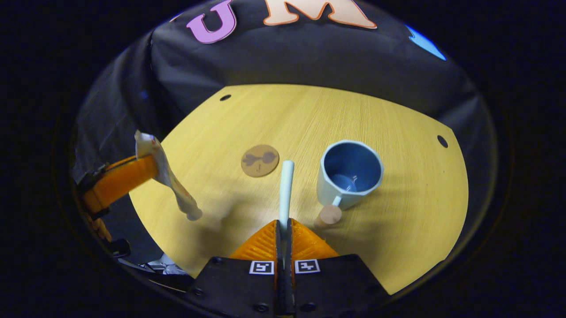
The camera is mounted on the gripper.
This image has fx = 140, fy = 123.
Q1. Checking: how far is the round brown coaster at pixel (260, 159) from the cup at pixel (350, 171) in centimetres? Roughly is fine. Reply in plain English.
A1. Roughly 19 cm in a straight line.

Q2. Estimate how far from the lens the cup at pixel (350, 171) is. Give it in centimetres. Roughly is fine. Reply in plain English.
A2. The cup at pixel (350, 171) sits about 23 cm away.

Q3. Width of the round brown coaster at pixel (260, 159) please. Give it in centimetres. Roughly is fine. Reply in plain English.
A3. Probably around 9 cm.

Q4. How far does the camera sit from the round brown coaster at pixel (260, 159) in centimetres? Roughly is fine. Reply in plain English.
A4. Close to 30 cm.

